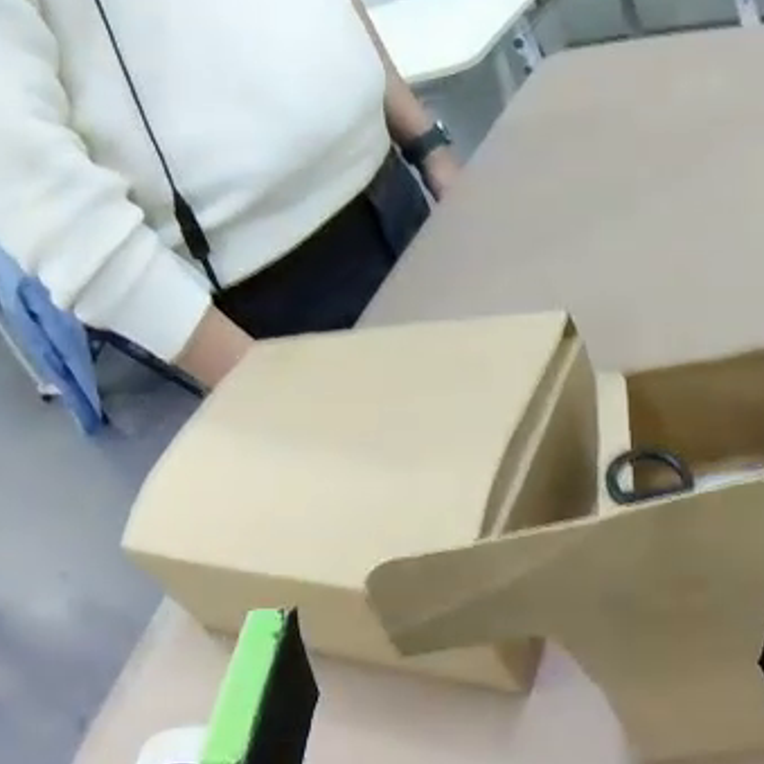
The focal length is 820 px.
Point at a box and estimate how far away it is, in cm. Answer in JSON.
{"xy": [348, 451], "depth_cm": 42.9}
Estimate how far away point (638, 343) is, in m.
0.565
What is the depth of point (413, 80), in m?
1.308
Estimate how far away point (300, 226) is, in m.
0.778
